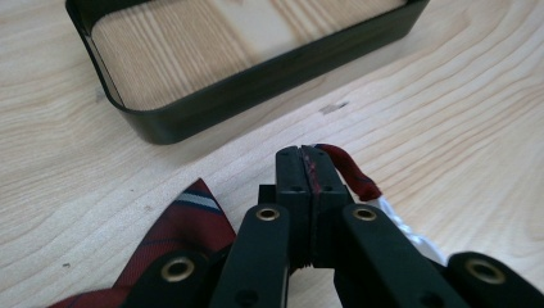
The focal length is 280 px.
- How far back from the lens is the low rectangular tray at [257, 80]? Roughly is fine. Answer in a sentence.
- The camera sees the low rectangular tray at [257, 80] at a depth of 137 millimeters.
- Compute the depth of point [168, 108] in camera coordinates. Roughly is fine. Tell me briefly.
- Looking through the camera, point [168, 108] is about 117 millimeters away.
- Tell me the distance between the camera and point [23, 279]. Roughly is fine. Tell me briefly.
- Point [23, 279] has a depth from the camera of 113 millimeters.
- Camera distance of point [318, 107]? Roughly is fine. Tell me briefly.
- The depth of point [318, 107] is 160 millimeters.
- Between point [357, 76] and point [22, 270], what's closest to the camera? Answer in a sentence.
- Of point [357, 76] and point [22, 270], the lower depth value goes to point [22, 270].
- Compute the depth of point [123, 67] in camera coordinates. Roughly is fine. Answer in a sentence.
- From where the picture was taken, point [123, 67] is about 152 millimeters away.
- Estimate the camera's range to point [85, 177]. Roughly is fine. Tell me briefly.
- The camera is separated from point [85, 177] by 133 millimeters.
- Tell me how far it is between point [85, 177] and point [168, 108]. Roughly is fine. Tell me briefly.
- The distance of point [85, 177] from point [168, 108] is about 57 millimeters.
